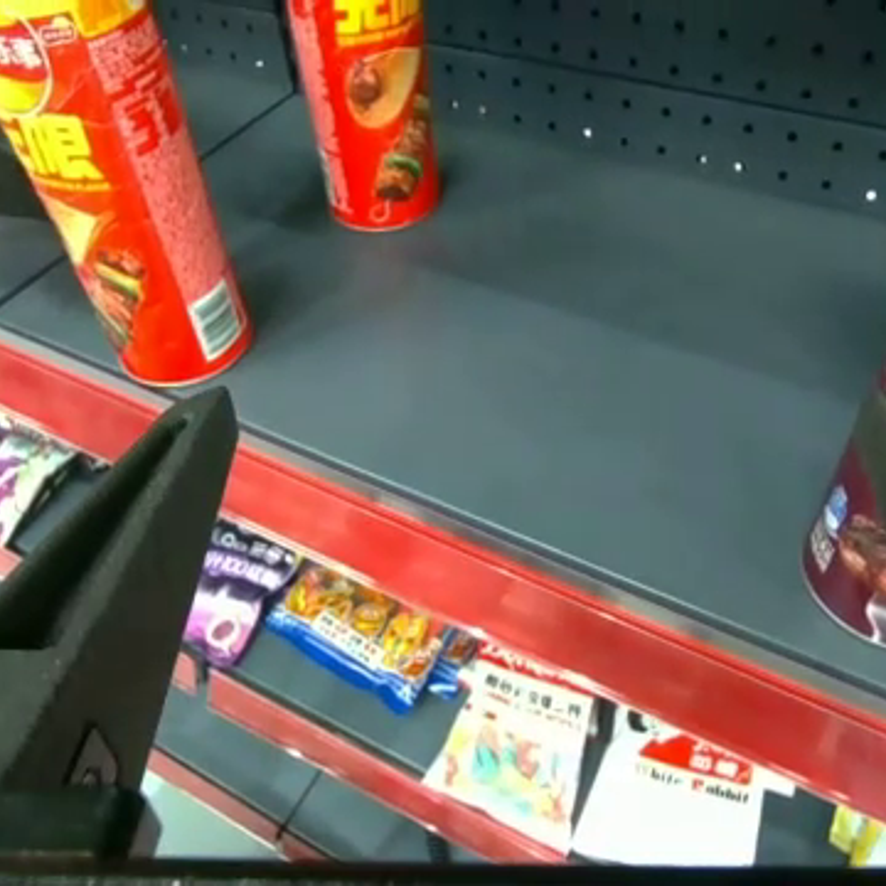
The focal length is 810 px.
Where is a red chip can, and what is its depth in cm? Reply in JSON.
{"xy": [392, 198], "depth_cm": 45.2}
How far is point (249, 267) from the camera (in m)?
0.45
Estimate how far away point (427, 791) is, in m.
0.67
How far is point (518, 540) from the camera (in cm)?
32.1
